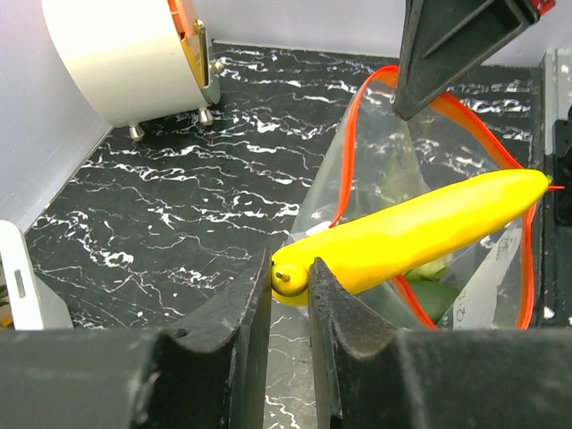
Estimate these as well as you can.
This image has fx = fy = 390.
Depth-wise, the spot at <280, 89> or the black marbled desk located at <191, 179>: which comes first?
A) the black marbled desk located at <191, 179>
B) the spot at <280, 89>

A

Now determine: the spot at <359, 247> or the spot at <571, 203>, which is farther from the camera?
A) the spot at <359, 247>
B) the spot at <571, 203>

B

Nearer to camera: the spot at <75, 127>, or the spot at <82, 248>?
A) the spot at <82, 248>
B) the spot at <75, 127>

A

What's the camera's distance to the spot at <565, 191>?
A) 50 cm
B) 23 cm
C) 11 cm
D) 107 cm

A

What's the depth of the spot at <355, 71> in this frame?
A) 148 cm
B) 73 cm

B

